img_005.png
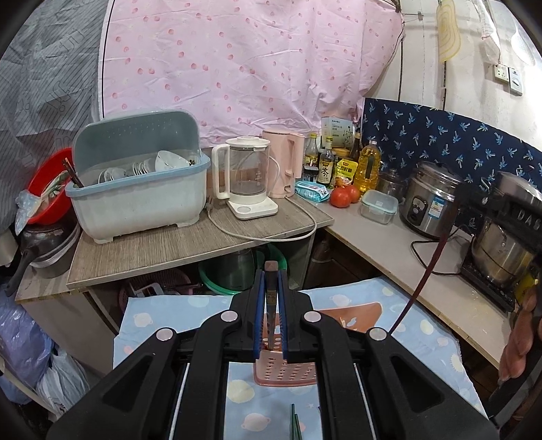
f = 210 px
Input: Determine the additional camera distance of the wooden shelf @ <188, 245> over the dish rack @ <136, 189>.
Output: approximately 80 millimeters
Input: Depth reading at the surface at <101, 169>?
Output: approximately 515 millimeters
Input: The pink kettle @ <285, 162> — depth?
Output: approximately 713 millimeters
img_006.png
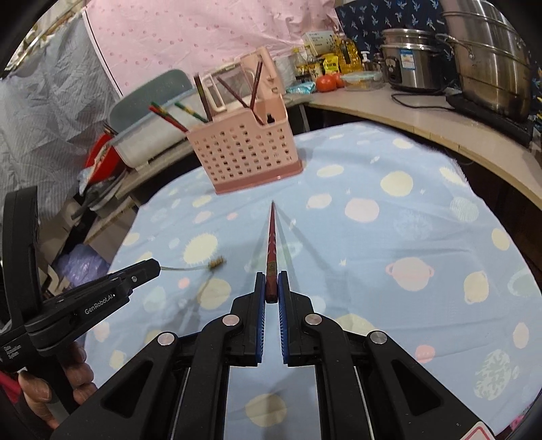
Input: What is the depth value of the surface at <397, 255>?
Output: approximately 196 millimeters
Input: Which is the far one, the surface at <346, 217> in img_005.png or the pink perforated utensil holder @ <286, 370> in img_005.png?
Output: the surface at <346, 217> in img_005.png
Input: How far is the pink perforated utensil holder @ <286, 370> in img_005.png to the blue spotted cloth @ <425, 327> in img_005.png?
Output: approximately 379 millimeters
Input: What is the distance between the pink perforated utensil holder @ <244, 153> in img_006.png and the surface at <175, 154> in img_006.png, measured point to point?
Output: approximately 393 millimeters
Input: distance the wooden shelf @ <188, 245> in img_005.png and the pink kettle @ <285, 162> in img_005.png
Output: approximately 423 millimeters
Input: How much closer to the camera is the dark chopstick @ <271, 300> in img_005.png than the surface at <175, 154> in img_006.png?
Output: 499 millimeters
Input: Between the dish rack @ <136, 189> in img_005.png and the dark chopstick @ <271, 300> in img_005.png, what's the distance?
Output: approximately 448 millimeters
